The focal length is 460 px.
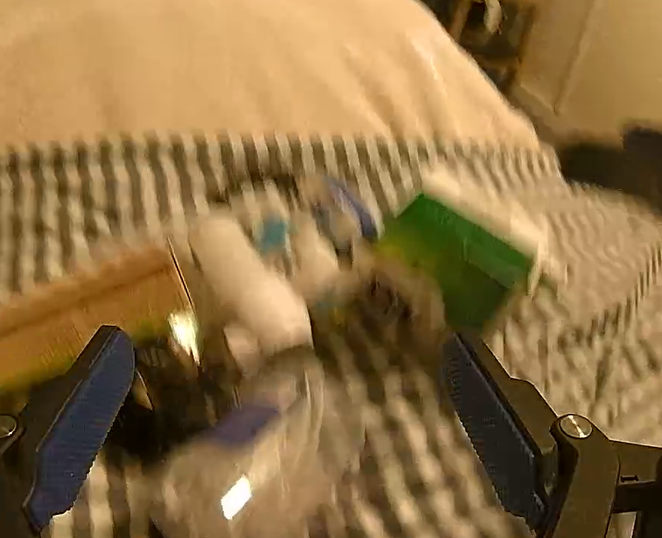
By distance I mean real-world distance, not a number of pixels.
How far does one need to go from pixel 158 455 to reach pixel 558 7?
8.030ft

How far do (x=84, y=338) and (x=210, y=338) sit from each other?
70 mm

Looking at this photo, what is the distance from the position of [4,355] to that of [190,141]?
204mm

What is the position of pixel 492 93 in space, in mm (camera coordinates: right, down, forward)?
(198, -203, 499)

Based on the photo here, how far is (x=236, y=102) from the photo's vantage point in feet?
1.120

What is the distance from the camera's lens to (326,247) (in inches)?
9.62

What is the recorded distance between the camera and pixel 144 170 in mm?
281

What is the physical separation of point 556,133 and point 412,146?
2064 mm

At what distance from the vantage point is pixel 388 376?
23.1 centimetres

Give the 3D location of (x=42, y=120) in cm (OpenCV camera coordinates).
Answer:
(-21.2, -10.4, 27.7)

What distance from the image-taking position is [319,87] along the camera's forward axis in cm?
38.4

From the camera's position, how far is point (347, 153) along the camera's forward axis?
1.103 ft

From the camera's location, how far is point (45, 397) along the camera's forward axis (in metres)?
0.076

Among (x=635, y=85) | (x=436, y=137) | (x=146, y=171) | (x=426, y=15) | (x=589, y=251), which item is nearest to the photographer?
(x=146, y=171)

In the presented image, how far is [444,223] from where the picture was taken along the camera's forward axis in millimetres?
230

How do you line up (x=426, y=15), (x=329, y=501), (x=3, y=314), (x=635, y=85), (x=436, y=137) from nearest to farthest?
1. (x=3, y=314)
2. (x=329, y=501)
3. (x=436, y=137)
4. (x=426, y=15)
5. (x=635, y=85)

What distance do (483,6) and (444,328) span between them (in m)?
2.134

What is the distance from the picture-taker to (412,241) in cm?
22.9

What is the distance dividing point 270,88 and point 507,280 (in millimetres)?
255

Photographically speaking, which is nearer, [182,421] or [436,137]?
[182,421]

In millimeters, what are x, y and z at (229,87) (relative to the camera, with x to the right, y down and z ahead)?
(-81, -147, 346)

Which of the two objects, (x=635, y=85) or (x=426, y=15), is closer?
(x=426, y=15)

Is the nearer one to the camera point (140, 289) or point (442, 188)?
point (140, 289)
